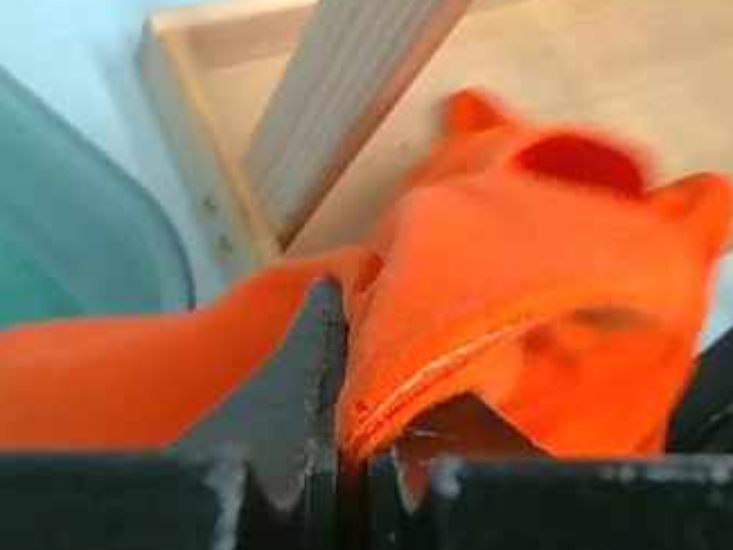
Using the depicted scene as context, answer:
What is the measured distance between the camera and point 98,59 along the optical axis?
1.632 ft

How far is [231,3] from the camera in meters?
0.479

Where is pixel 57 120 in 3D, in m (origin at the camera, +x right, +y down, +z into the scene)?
(-0.139, -0.070, 0.391)

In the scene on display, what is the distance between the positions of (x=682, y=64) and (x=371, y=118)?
0.408 metres

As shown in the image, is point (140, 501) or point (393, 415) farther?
point (393, 415)

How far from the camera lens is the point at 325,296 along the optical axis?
5.40 inches

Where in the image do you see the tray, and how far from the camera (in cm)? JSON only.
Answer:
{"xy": [632, 75], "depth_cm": 63.0}

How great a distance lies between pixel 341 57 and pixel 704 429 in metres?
0.361

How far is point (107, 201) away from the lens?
385 millimetres

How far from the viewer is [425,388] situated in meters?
0.097

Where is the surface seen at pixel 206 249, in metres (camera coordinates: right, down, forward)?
(-0.086, -0.015, 0.477)

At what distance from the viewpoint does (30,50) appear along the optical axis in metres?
0.485

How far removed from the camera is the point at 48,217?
0.417 metres

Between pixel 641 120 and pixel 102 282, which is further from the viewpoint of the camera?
pixel 641 120

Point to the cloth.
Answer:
[540,255]

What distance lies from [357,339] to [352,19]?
215 mm

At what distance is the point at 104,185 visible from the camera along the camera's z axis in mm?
385

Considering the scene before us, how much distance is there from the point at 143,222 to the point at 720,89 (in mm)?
469

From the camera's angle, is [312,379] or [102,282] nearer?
[312,379]
